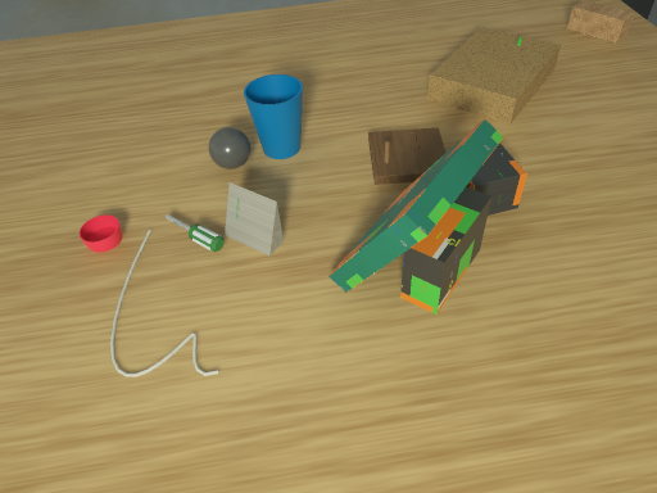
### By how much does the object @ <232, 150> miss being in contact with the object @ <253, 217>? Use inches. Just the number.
3.5

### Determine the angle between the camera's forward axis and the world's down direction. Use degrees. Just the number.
43

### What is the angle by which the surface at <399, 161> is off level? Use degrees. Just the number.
0

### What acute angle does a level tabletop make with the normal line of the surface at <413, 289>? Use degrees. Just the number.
0

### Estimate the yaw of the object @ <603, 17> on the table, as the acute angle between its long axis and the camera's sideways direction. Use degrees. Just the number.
46

